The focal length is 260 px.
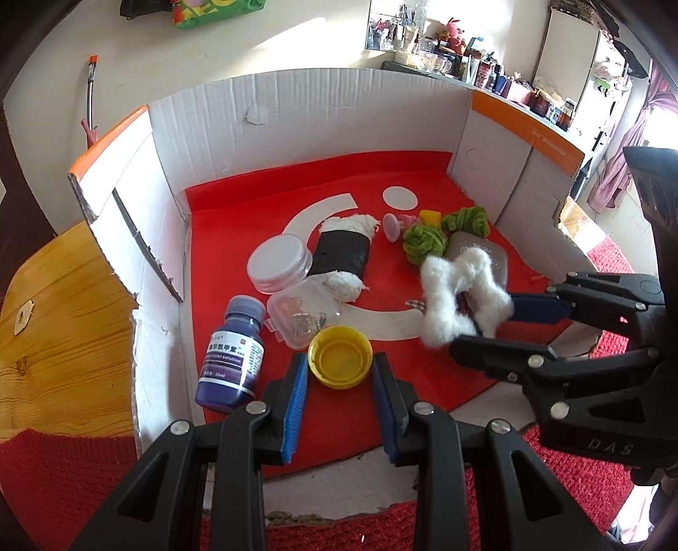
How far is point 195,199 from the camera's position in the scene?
7.04 inches

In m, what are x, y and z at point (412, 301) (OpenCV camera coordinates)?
(0.046, 0.005, 0.159)

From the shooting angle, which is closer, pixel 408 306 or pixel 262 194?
pixel 408 306

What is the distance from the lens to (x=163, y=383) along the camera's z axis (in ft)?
0.317

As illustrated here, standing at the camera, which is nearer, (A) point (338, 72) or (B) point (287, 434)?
(B) point (287, 434)

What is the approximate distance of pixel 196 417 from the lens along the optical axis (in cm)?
10.9

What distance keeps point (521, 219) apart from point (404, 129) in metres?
0.133

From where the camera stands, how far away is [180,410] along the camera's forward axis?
0.102 meters

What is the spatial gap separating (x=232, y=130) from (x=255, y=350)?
0.515ft

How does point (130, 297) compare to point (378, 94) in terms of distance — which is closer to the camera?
point (130, 297)

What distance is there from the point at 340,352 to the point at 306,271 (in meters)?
0.050

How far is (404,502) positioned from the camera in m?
0.065

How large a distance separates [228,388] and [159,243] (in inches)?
3.91

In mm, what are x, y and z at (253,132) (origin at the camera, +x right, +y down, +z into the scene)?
(-65, -121, 160)

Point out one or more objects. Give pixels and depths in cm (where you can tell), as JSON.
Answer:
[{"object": "yellow bottle cap", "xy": [340, 357], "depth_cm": 12.8}, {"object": "clear small case", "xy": [303, 313]}, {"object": "purple bottle", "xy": [233, 352], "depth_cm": 10.5}, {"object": "white-lidded jar", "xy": [277, 262], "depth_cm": 14.8}]

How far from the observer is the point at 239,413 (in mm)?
75

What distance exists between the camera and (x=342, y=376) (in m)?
0.124

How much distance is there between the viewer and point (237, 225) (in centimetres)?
18.6
